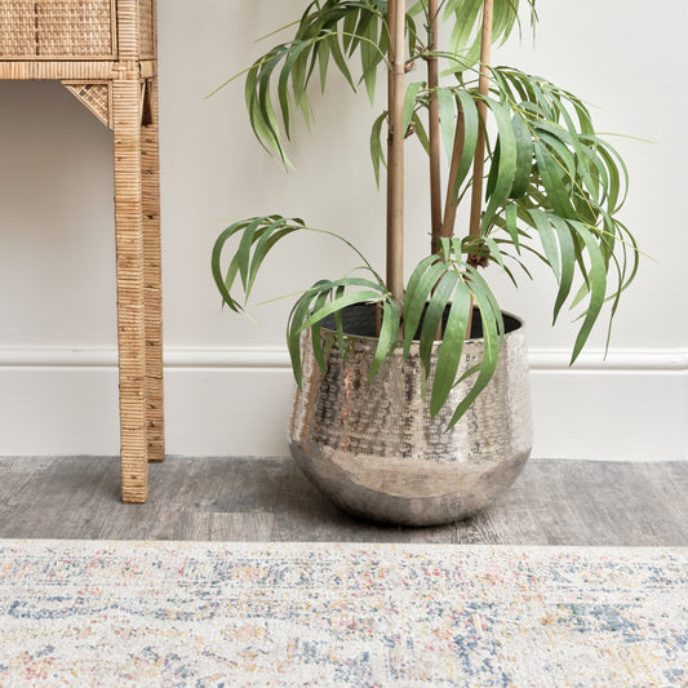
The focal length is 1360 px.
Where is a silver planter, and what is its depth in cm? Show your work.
Position in the image: (403, 434)
Edge pixels: (292, 426), (532, 434)
Size in the image = √((532 − 292)² + (434 − 426)²) = 240 px
Actual size ≈ 31.8 cm
Distance from the camera = focal length × actual size ÷ size in the image = 1360 × 31.8 ÷ 240 = 180.2 cm
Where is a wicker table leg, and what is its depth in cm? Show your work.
Position in the image: (132, 276)
Edge pixels: (128, 63), (136, 501)
Size in the image = √((136 − 128)² + (501 − 63)²) = 438 px
Actual size ≈ 60.3 cm
Distance from the camera = focal length × actual size ÷ size in the image = 1360 × 60.3 ÷ 438 = 187.2 cm
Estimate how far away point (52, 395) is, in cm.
211.1
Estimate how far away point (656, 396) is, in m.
2.117
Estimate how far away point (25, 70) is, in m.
1.811
